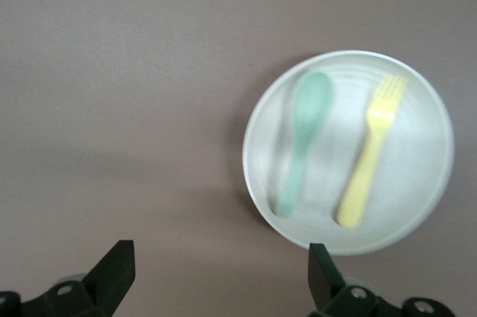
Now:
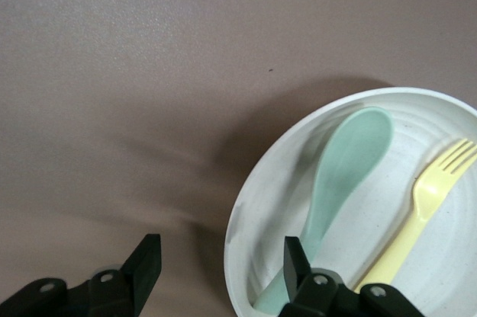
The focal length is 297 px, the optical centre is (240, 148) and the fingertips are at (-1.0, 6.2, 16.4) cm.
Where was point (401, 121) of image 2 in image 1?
[343, 74]
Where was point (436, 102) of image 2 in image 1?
[358, 56]
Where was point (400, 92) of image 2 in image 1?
[329, 57]
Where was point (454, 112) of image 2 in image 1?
[374, 59]
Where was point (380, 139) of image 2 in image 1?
[326, 89]
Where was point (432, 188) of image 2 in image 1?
[379, 113]
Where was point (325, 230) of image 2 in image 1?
[307, 154]
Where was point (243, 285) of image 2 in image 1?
[265, 201]
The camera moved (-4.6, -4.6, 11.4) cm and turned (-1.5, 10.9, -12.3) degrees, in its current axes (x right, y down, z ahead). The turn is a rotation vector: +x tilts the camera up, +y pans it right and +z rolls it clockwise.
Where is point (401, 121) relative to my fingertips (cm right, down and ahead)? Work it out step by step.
Match in image 1: (343, 74)
Lens distortion: small
With the camera's turn undone = (343, 74) rotated by (1.5, -10.9, 12.3) degrees = (297, 86)
Parallax in x = 297 - 401 = -104 px
Pixels from centre = 297 - 240 = 57 px
Depth = (focal length × move right - pixels from centre × move ahead) / parallax = (297 × (-4.6) - 57 × 11.4) / (-104) = (-1366.2 - 649.8) / (-104) = -2016 / (-104) = 19.4 cm
Right of the camera = (x - centre x) × depth / focal length = (401 - 240) × 19.4 / 297 = 10.5 cm
Down from the camera = (y - centre y) × depth / focal length = (121 - 148) × 19.4 / 297 = -1.8 cm
From the fingertips = (right, down, depth) - fingertips = (10.5, -1.8, 19.4) - (-1.0, 6.2, 16.4) = (11.5, -8.0, 3.0) cm
Between the fingers? no
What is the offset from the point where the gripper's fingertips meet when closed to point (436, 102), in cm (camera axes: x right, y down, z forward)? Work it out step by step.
Match in image 1: (358, 56)
Lens distortion: small
With the camera's turn undone = (358, 56) rotated by (1.5, -10.9, 12.3) degrees = (314, 73)
Parallax in x = 314 - 436 = -122 px
Pixels from centre = 314 - 240 = 74 px
Depth = (focal length × move right - pixels from centre × move ahead) / parallax = (297 × (-4.6) - 74 × 11.4) / (-122) = (-1366.2 - 843.6) / (-122) = -2209.8 / (-122) = 18.1 cm
Right of the camera ≈ 12.1 cm
Down from the camera ≈ -2.8 cm
From the fingertips = (right, down, depth) - fingertips = (12.1, -2.8, 18.1) - (-1.0, 6.2, 16.4) = (13.1, -9.0, 1.7) cm
Between the fingers? no
